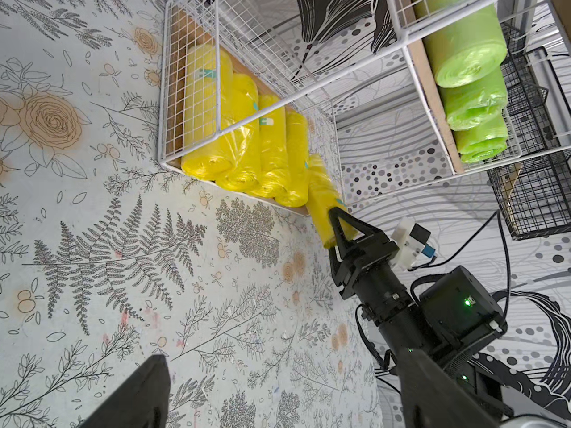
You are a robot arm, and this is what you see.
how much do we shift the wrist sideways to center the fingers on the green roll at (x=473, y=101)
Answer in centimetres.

right 16.1cm

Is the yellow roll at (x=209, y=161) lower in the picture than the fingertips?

no

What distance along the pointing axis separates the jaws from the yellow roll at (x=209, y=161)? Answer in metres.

0.220m

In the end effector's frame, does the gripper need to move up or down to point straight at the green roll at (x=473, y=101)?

up

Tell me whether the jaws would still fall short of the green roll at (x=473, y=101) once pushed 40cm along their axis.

no

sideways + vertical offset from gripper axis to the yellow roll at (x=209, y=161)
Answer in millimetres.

left 72mm, down 21mm

